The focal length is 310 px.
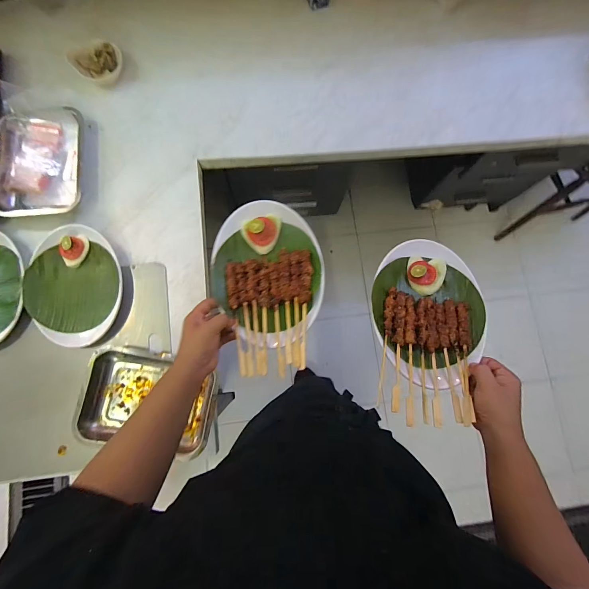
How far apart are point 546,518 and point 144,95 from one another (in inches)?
42.19

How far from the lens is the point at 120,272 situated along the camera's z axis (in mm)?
659

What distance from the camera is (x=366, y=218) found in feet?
4.922

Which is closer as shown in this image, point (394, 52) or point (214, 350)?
point (214, 350)

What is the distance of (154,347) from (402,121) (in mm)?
793

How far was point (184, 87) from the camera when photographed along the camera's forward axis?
0.753 m

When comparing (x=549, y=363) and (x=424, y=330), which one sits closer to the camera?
(x=424, y=330)

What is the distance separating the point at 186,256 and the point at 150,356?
0.227 meters

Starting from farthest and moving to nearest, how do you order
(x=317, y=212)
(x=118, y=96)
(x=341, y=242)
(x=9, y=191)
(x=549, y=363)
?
(x=549, y=363)
(x=341, y=242)
(x=317, y=212)
(x=118, y=96)
(x=9, y=191)

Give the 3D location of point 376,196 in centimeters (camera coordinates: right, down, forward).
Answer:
(38.1, -45.7, 143.4)

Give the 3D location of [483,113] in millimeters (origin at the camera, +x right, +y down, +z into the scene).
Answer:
(477, -456, 777)

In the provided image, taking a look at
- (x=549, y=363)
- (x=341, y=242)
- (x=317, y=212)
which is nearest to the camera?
(x=317, y=212)

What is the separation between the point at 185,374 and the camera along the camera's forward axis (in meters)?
0.437

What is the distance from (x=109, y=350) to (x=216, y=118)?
0.582 metres

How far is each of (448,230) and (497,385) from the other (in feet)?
4.120

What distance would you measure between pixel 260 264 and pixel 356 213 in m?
1.093

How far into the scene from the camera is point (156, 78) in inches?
29.38

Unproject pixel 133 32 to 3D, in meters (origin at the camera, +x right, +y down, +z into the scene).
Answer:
(-0.390, -0.636, 0.748)

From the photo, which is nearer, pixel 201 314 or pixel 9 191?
pixel 201 314

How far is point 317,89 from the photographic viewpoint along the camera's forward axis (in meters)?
0.763

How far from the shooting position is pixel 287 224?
1.784 feet

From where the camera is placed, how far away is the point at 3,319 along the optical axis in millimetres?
639

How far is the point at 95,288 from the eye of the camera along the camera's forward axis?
66.0 centimetres
